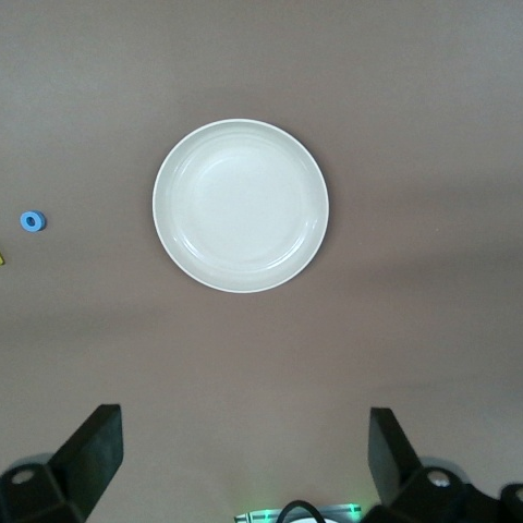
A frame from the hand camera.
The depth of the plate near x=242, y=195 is 48.8 centimeters.
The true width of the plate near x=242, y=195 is 19.8 centimeters.
